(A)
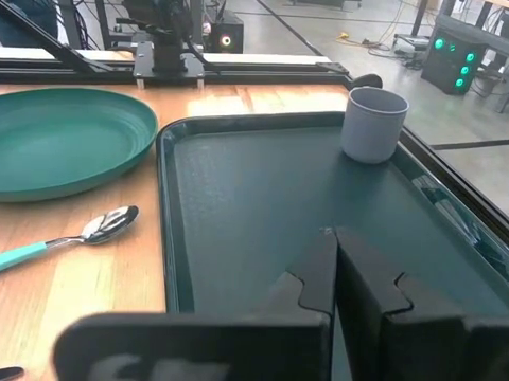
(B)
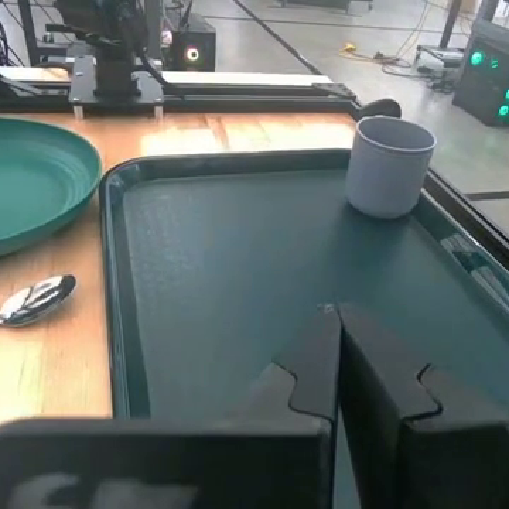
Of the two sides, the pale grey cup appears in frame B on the right.
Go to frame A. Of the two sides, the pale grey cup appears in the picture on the right.
